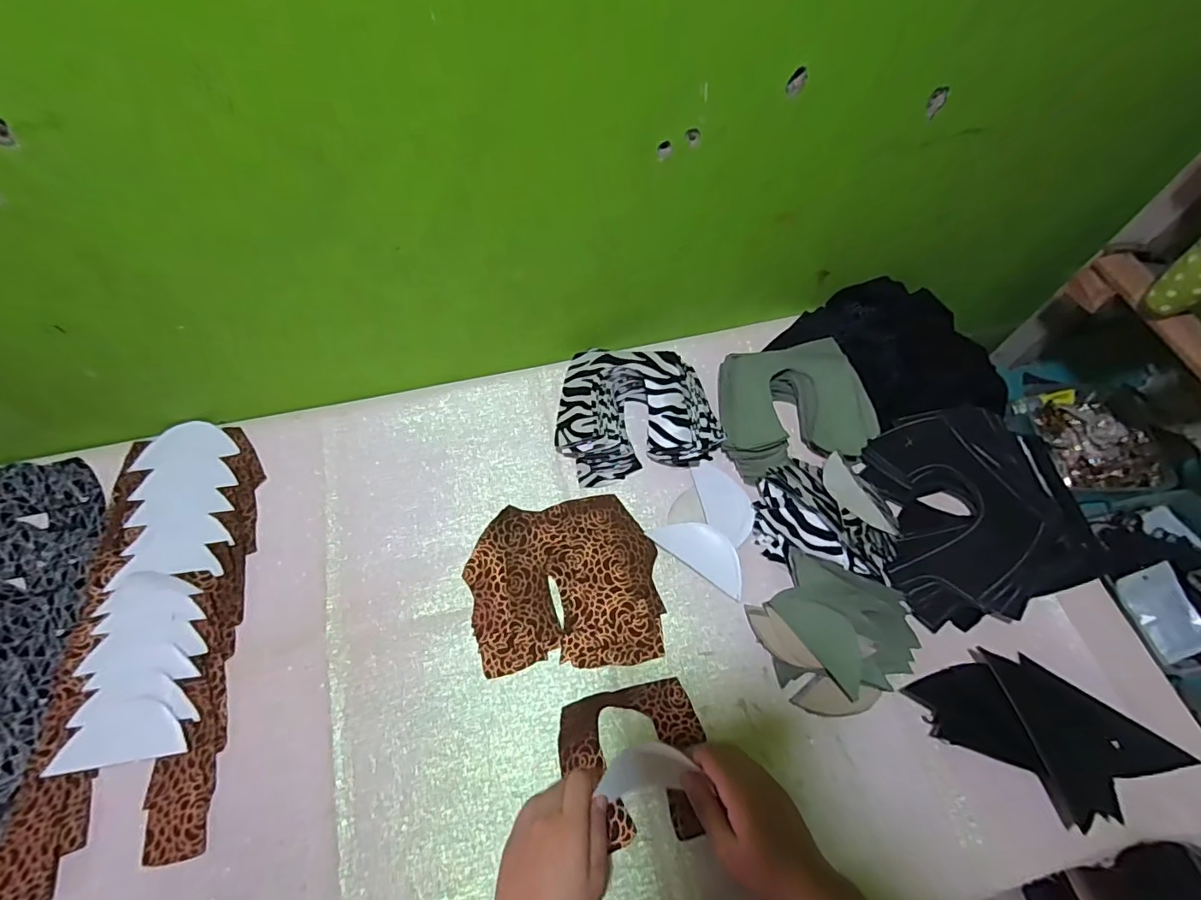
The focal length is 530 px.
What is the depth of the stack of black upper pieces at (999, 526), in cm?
56.7
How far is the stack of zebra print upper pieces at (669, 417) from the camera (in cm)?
60.9
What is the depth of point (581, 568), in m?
0.517
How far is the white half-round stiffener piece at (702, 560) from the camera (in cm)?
55.5
